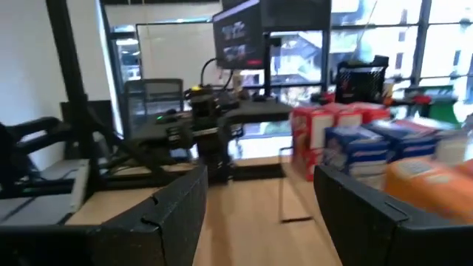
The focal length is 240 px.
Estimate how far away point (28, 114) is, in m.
2.919
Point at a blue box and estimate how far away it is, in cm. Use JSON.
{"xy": [355, 150], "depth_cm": 25.1}
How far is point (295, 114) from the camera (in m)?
0.460
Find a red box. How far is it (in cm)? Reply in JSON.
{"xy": [373, 111], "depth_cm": 40.8}
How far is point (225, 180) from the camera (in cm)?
76.3
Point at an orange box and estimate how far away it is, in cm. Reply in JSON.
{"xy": [426, 184], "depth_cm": 20.1}
